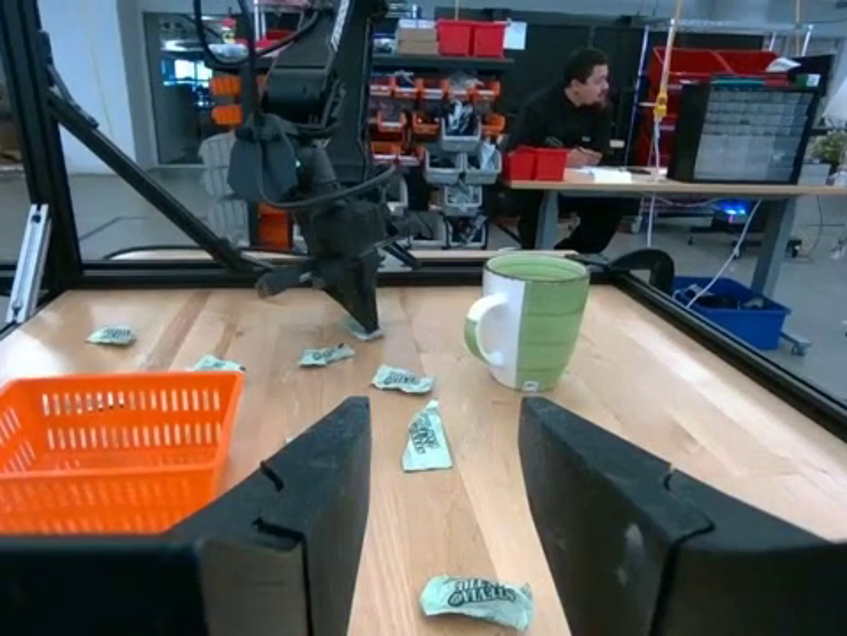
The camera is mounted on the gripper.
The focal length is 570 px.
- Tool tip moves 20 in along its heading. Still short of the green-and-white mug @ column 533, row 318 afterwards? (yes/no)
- no
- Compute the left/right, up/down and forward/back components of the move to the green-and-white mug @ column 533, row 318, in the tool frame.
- You'd move 10.6 cm to the right, 10.0 cm down and 33.3 cm forward.
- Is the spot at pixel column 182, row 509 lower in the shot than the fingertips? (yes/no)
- Yes.
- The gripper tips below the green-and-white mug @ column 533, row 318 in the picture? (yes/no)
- Yes.
